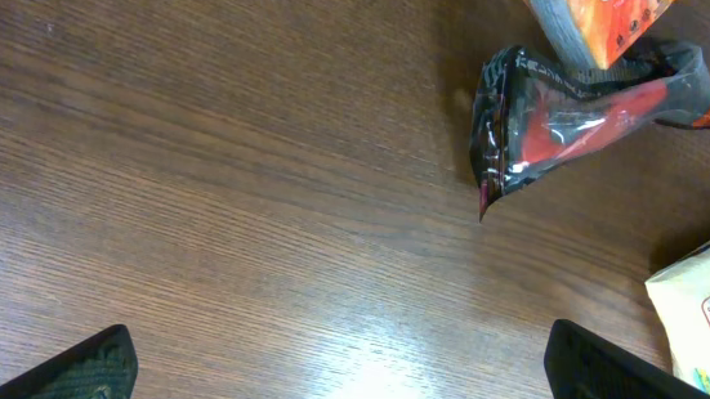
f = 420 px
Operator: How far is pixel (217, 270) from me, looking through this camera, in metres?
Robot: Approximately 0.200 m.
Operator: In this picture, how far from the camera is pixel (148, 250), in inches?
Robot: That's 7.5 in.
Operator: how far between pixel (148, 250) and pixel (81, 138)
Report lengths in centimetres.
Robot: ~5.6 cm
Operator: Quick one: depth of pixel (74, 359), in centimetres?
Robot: It's roughly 7.4 cm from the lens.
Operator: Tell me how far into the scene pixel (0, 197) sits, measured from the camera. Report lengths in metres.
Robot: It's about 0.171 m away.
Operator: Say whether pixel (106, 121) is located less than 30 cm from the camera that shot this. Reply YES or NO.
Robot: YES.
